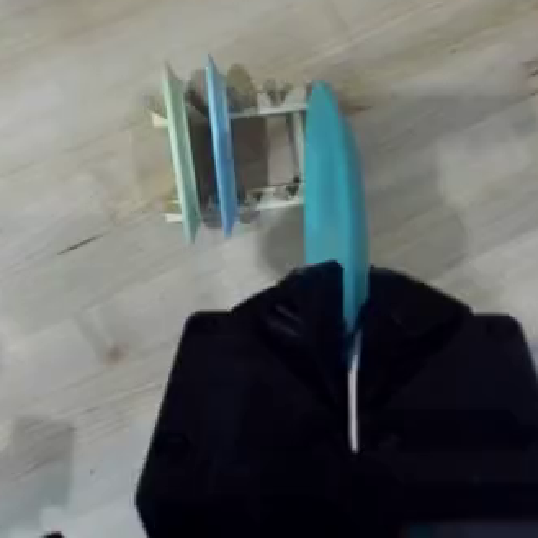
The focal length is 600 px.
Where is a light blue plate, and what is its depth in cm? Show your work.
Pixel: (216, 80)
Opposite edges: (213, 60), (230, 233)
Size in the image = √((230 − 213)² + (233 − 60)²) = 174 px
Physical size ≈ 10.0 cm
Distance = focal length × physical size / size in the image = 600 × 10.0 / 174 = 34.5 cm
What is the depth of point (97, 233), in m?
0.438
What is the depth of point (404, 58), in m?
0.447
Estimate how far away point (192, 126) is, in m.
0.421
